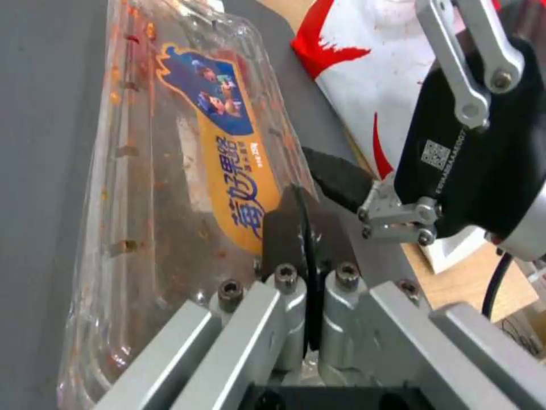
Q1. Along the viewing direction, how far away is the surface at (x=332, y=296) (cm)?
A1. 9.1 cm

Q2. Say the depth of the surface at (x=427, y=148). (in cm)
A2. 13.6 cm

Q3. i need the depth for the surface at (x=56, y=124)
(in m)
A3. 0.144 m

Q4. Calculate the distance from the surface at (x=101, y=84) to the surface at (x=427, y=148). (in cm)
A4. 19.2 cm

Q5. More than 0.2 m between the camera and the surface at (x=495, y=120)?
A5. No

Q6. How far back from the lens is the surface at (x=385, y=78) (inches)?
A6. 10.6 in

